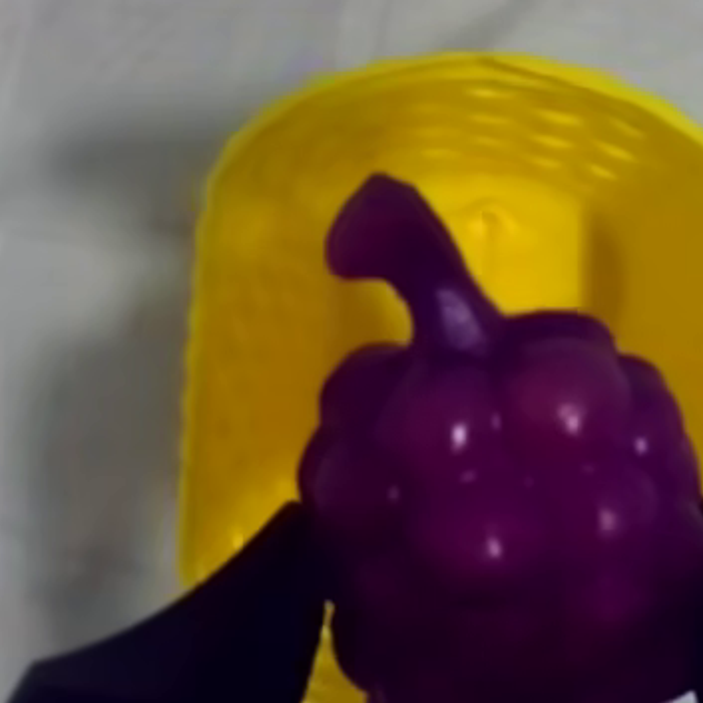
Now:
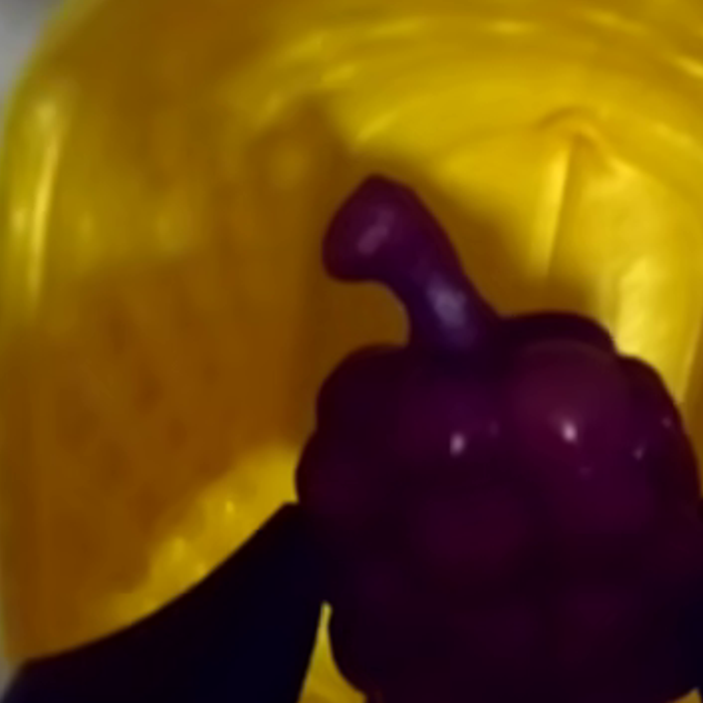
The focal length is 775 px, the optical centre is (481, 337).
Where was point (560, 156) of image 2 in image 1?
[482, 227]
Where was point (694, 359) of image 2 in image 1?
hidden
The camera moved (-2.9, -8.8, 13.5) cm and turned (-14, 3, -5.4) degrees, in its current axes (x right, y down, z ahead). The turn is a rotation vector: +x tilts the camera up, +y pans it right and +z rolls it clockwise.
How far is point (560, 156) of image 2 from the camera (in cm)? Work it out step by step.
Same point in image 1: (482, 227)
Lens distortion: small
Corrected for the turn = (482, 227) rotated by (14, -3, 5.4) degrees = (460, 21)
Parallax in y = 21 - 156 = -135 px
Pixels from centre = 21 - 337 = -316 px
Depth = (focal length · move down - pixels from centre · move ahead) / parallax = (775 · (-8.8) - (-316) · 13.5) / (-135) = (-6820 - (-4266)) / (-135) = -2554 / (-135) = 18.9 cm
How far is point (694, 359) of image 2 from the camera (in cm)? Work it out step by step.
Same point in image 1: hidden, so can't triangulate
Depth by eye ≈ 20.9 cm
